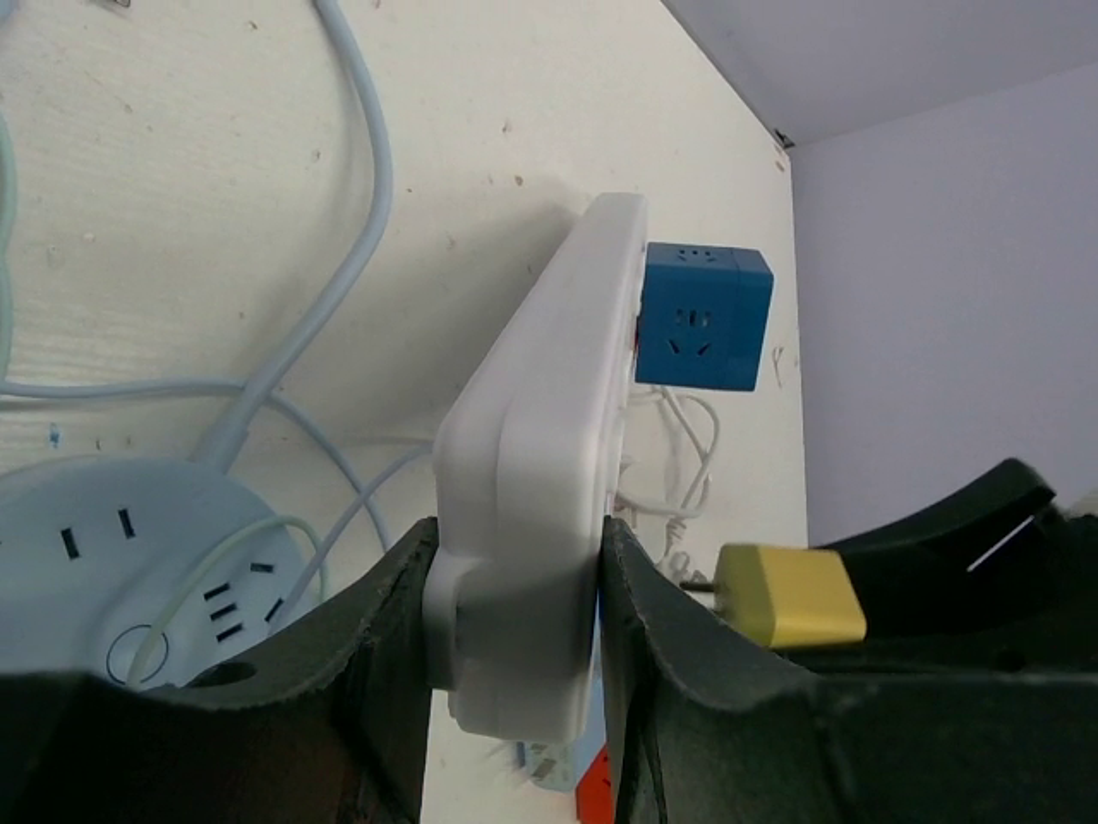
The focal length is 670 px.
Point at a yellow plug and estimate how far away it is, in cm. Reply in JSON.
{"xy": [783, 596], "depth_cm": 23.2}
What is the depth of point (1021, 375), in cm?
71.1
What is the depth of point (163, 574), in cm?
17.2
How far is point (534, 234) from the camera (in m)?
0.364
